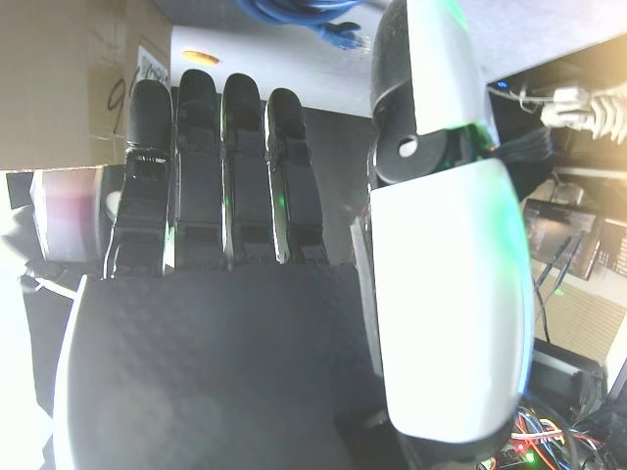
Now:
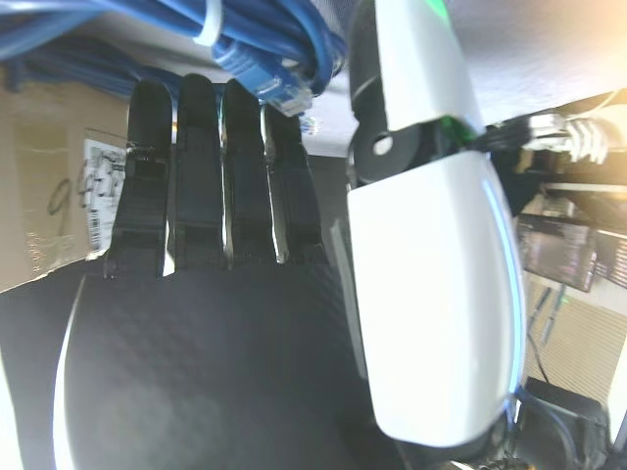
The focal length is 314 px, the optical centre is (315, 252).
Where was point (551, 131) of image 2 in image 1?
[573, 107]
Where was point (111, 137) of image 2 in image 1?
[157, 52]
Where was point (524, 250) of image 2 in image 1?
[529, 235]
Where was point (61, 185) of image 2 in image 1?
[118, 84]
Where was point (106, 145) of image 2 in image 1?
[153, 58]
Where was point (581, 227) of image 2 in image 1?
[588, 215]
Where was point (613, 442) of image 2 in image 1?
[609, 391]
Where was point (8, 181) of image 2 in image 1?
[80, 63]
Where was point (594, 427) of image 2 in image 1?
[591, 379]
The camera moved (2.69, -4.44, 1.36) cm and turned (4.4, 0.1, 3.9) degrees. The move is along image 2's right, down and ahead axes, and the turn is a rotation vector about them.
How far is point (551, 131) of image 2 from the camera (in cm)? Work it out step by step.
Same point in image 1: (573, 107)
Lens distortion: too large to triangulate
Depth ≈ 78.3 cm
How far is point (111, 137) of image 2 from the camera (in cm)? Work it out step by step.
Same point in image 1: (157, 52)
Lens distortion: too large to triangulate
Depth ≈ 25.9 cm
